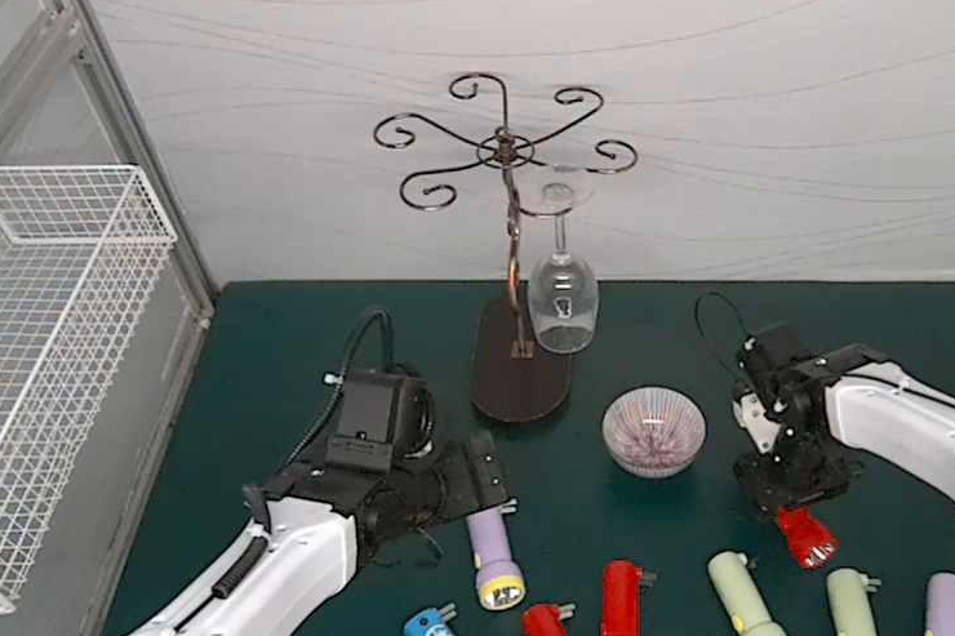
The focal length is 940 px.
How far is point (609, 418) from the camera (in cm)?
104.2
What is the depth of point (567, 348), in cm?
94.8
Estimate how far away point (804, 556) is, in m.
0.977
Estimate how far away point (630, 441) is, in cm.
106.7
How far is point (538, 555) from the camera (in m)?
0.966
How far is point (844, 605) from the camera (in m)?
0.931
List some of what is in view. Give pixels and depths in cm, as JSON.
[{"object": "dark metal cup stand", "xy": [512, 379], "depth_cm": 113.7}, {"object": "pink patterned bowl", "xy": [649, 432], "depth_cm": 107.5}, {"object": "clear wine glass", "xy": [559, 284], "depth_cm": 91.0}]
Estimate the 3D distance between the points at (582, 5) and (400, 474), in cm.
52.3
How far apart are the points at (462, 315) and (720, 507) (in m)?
0.400
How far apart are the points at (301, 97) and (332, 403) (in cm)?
48.2
